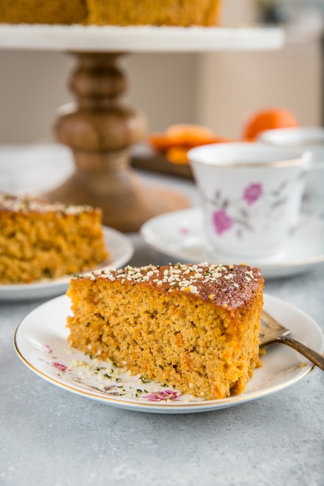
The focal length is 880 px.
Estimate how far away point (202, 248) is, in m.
0.621
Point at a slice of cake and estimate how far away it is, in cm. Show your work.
Pixel: (173, 324)
Edge pixels: (71, 308), (258, 336)
Span in the image = √((258 − 71)² + (336 − 308)²) = 189 px
True span ≈ 9.9 cm
Depth = focal length × true span ÷ span in the image = 880 × 9.9 ÷ 189 = 46.1 cm
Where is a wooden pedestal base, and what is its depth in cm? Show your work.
Pixel: (106, 149)
Edge pixels: (81, 54), (128, 230)
Span in the image = √((128 − 81)² + (230 − 54)²) = 182 px
True span ≈ 14.6 cm
Depth = focal length × true span ÷ span in the image = 880 × 14.6 ÷ 182 = 70.6 cm
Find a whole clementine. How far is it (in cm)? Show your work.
Pixel: (268, 121)
Edge pixels: (243, 128), (293, 114)
Span in the image = √((293 − 243)² + (128 − 114)²) = 52 px
True span ≈ 5.2 cm
Depth = focal length × true span ÷ span in the image = 880 × 5.2 ÷ 52 = 88.0 cm
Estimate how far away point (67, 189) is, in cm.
71.0
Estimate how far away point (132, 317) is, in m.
0.470
